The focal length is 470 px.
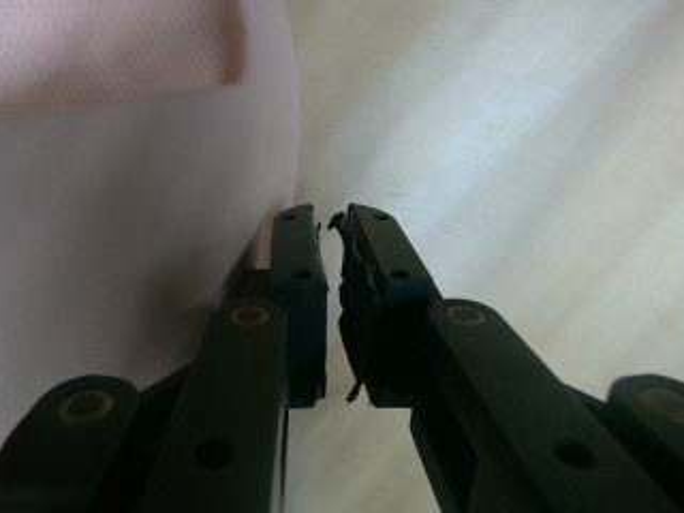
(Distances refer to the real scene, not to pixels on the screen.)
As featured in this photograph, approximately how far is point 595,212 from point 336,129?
0.269 feet

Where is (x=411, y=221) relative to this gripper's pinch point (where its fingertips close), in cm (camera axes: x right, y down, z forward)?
(2.1, -1.3, 2.9)

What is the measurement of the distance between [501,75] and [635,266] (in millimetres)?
72

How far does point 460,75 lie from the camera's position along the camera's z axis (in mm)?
135

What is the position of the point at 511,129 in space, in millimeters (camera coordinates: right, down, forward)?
(49, -37, 139)

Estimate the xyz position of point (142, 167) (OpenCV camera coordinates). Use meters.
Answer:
(-0.052, -0.023, 0.116)

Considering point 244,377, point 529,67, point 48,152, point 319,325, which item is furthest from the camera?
point 529,67

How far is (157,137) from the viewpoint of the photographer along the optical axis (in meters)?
0.114

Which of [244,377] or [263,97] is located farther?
[263,97]

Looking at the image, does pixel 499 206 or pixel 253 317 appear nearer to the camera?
pixel 253 317

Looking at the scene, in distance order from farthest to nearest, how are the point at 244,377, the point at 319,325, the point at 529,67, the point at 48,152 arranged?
the point at 529,67, the point at 48,152, the point at 319,325, the point at 244,377

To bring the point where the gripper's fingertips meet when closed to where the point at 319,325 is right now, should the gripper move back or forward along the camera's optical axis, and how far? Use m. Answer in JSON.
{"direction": "back", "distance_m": 0.029}

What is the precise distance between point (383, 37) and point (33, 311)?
0.412 feet

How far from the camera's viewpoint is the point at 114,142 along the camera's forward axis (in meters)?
0.114

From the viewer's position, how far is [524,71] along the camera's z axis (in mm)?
136

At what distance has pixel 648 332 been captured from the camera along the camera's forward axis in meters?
0.156

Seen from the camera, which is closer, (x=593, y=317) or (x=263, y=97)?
(x=263, y=97)

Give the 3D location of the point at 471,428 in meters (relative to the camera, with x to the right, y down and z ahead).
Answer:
(0.017, 0.022, 0.062)

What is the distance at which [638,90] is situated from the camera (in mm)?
141

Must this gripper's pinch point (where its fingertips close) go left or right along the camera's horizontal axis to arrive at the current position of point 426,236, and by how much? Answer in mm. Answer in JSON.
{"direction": "right", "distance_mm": 26}

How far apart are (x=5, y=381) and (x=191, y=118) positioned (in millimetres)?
97

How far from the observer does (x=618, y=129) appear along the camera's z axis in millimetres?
142

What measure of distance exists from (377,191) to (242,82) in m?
0.049

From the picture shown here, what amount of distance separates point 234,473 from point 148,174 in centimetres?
9.1

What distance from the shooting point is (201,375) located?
6.2 centimetres

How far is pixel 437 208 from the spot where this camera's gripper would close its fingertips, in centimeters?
4.4

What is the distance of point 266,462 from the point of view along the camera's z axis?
49mm
